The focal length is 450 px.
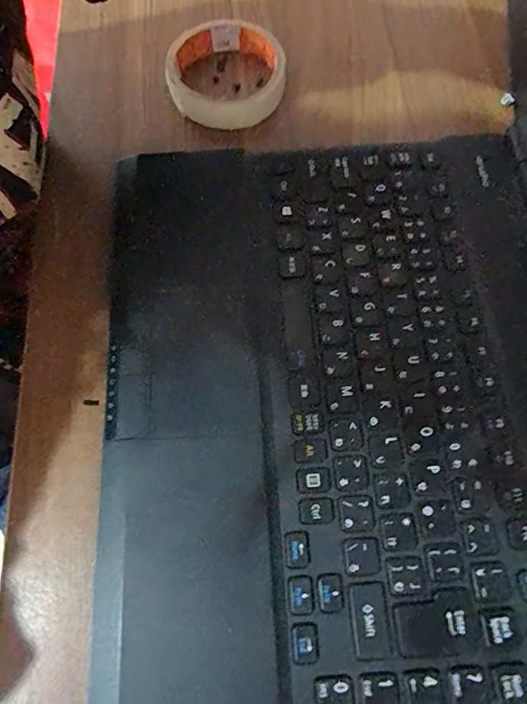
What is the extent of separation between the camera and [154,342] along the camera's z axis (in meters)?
0.255

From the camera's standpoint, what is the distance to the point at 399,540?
0.214 meters

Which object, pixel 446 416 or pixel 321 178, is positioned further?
pixel 321 178

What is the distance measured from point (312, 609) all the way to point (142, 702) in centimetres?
8.2

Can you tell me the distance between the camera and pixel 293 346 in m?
0.251

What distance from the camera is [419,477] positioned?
225mm

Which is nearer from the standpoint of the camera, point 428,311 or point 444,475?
point 444,475

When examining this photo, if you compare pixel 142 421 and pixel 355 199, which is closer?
pixel 142 421

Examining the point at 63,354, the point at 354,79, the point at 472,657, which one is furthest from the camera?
the point at 354,79

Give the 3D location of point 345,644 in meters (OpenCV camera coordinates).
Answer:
(0.036, 0.129, 0.200)

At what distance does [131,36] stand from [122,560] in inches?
15.64

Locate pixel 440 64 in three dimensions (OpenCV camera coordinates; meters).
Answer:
(0.143, -0.233, 0.368)

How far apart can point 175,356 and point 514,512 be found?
19.0cm

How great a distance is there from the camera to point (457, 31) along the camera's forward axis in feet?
1.261

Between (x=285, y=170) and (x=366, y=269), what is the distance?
8.6 cm

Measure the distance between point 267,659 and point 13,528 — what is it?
147 mm

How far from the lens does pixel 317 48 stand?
0.375m

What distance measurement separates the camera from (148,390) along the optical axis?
24.4 centimetres

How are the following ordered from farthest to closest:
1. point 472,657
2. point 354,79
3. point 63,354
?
point 354,79, point 63,354, point 472,657

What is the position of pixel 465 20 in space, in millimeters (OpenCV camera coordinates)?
(172, -283, 386)

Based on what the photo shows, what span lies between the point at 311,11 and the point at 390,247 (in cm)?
25.9

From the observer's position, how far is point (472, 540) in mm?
214

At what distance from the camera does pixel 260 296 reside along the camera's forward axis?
264 millimetres
